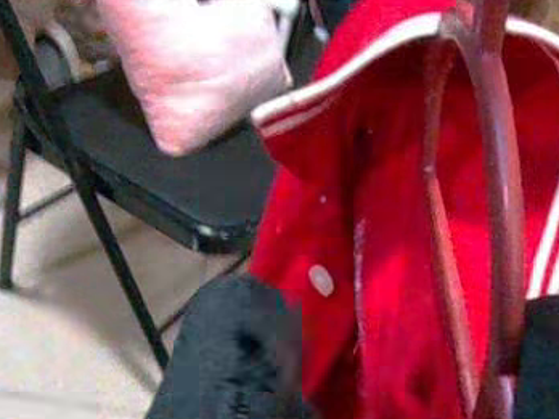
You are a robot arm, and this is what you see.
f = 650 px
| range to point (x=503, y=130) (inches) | 3 |
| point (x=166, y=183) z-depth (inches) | 33 |
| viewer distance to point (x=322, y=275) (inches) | 7 |
